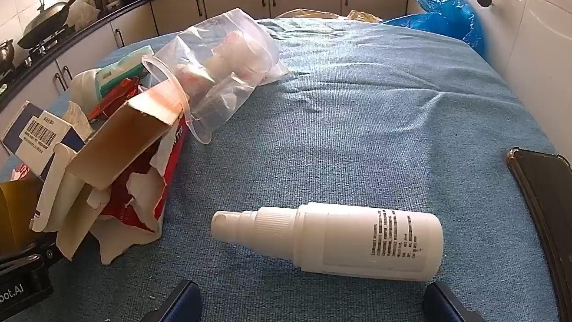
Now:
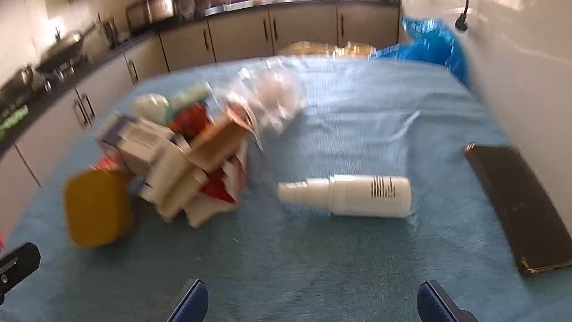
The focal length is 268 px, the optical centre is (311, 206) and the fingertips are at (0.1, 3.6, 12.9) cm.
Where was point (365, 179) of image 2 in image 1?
[362, 212]
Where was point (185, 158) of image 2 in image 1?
[70, 172]
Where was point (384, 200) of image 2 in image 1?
[395, 258]
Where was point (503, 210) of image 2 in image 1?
[554, 259]
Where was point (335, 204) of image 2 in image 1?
[304, 256]
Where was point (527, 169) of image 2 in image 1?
out of view
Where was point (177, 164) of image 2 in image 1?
[65, 179]
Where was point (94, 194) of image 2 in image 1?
out of view
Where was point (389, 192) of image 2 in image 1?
[406, 246]
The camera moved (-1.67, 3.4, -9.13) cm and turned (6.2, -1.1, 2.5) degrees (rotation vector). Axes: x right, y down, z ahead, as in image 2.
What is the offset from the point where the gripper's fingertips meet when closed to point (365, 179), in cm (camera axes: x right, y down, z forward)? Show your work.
Match in image 1: (362, 212)
Lens distortion: small
Corrected for the turn = (362, 212) rotated by (-6.2, 1.1, -2.5) degrees = (369, 239)
Shift in y = 239 - 179 = 60 px
Pixels from centre = 239 - 206 = 33 px
Depth = (focal length * move down - pixels from centre * move ahead) / shift = (268 * 3.4 - 33 * (-9.13)) / 60 = (911.2 - (-301.29)) / 60 = 1212.49 / 60 = 20.2 cm
Right of the camera = (x - centre x) * depth / focal length = (365 - 311) * 20.2 / 268 = 4.1 cm
Down from the camera = (y - centre y) * depth / focal length = (179 - 206) * 20.2 / 268 = -2.0 cm
From the fingertips = (right, down, depth) - fingertips = (4.1, -2.0, 20.2) - (0.1, 3.6, 12.9) = (4.0, -5.6, 7.3) cm
Is that point where the fingertips would close? no
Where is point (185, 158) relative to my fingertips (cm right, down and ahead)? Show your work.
Match in image 1: (70, 172)
Lens distortion: too large to triangulate
Estimated depth ≈ 19.2 cm
Right of the camera ≈ -10.0 cm
Down from the camera ≈ -3.8 cm
From the fingertips = (right, down, depth) - fingertips = (-10.0, -3.8, 19.2) - (0.1, 3.6, 12.9) = (-10.1, -7.4, 6.3) cm
Is that point where the fingertips would close? no
